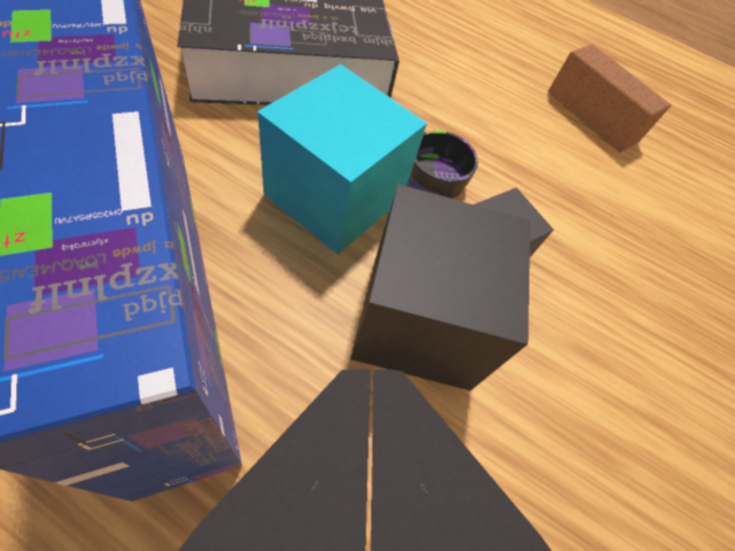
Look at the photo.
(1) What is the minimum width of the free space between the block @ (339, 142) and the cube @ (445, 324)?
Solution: roughly 0.6 inches
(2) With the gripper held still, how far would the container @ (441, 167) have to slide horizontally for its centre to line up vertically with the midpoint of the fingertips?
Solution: roughly 6.5 inches
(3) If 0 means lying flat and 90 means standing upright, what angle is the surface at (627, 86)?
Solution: roughly 1°
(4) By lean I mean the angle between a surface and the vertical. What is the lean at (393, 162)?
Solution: roughly 0°
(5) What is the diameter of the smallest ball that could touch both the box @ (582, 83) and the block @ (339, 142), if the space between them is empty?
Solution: roughly 6.3 inches
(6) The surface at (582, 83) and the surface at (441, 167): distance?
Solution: roughly 5.0 inches
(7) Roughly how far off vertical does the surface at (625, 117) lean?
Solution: roughly 0°
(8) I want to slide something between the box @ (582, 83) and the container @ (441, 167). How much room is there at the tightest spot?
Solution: roughly 4.4 inches
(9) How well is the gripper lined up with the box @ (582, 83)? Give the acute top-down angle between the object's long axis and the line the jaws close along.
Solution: roughly 54°
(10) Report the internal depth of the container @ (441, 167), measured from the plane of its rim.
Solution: roughly 0.6 inches
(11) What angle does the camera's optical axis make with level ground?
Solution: roughly 58°
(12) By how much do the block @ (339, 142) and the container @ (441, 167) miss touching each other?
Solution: roughly 0.4 inches
